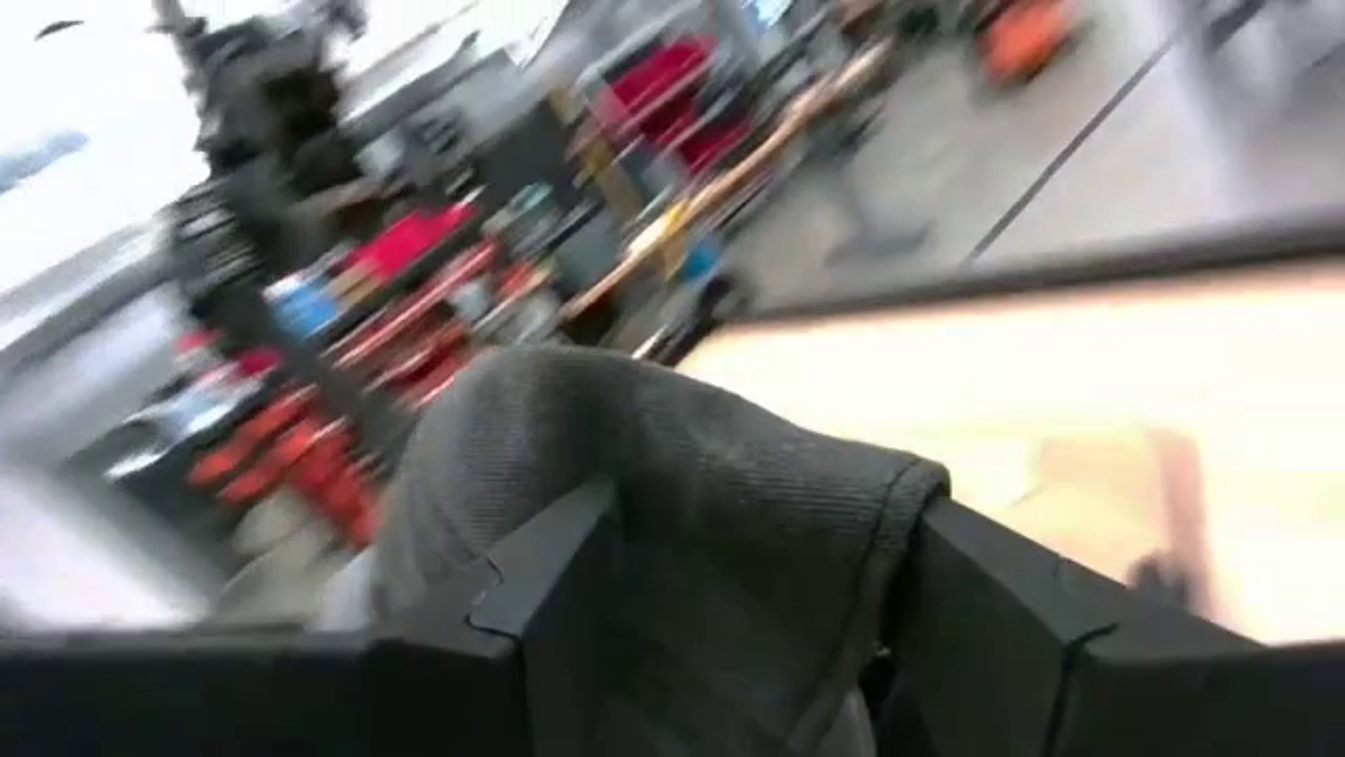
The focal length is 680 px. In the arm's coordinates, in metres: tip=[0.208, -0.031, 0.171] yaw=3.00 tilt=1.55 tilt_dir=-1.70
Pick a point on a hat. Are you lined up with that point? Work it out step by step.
Hat: pixel (673, 505)
Where the gripper would land, going straight down: (742, 496)
Gap right in the image ≈ -0.006 m
Gap up in the image ≈ -0.010 m
Image right, in the arm's axes = (cos(yaw), sin(yaw)) = (cos(3.00), sin(3.00)) = (-0.990, 0.141)
Image up, in the arm's axes = (-sin(yaw), cos(yaw)) = (-0.141, -0.990)
Move = gap right * image right + gap up * image up = -0.006 * (-0.990, 0.141) + (-0.010) * (-0.141, -0.990) = (0.007, 0.009) m
New position = tip + move = (0.208, -0.031) + (0.007, 0.009) = (0.215, -0.022) m
Length of the move = sqrt(0.007^2 + 0.009^2) = 0.011 m
Lined up (within 0.02 m)? 0.011 < 0.02, so yes
